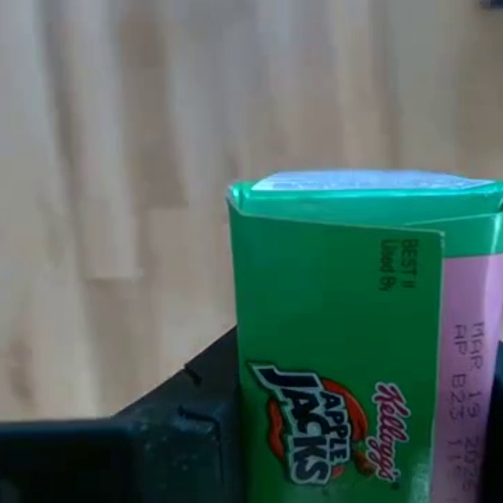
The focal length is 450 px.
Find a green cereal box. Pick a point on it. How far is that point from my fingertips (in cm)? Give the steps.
Where the fingertips would meet: pixel (352, 329), depth ≈ 10.9 cm
Green cereal box: pixel (363, 336), depth ≈ 6.4 cm
Forward = object depth - fingertip depth = 6.4 - 10.9 = -4.5 cm
Right of the fingertips ≈ -0.3 cm
Down from the fingertips ≈ -0.7 cm
Straight-line distance = sqrt(forward^2 + right^2 + down^2) = sqrt((-4.5)^2 + (-0.3)^2 + (-0.7)^2) = 4.6 cm
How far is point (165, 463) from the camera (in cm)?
4.7
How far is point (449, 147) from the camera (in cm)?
24.4
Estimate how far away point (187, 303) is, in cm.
36.4
